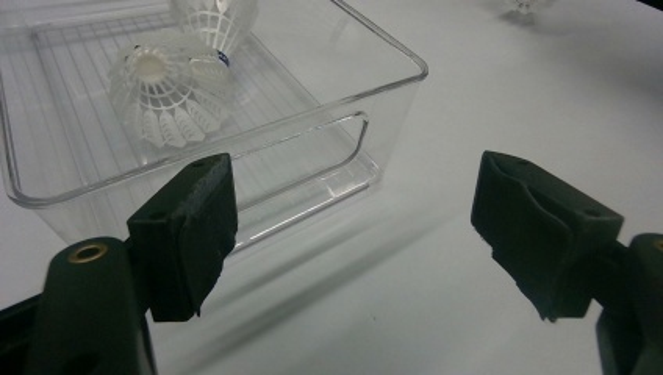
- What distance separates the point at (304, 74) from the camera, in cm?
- 27.1 centimetres.
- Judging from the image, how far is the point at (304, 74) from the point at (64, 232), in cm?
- 20.7 centimetres.
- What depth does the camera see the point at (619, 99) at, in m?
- 0.317 metres.
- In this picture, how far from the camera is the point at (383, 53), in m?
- 0.176 metres.
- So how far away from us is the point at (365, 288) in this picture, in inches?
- 6.6 inches.
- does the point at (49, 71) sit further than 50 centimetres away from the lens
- No.
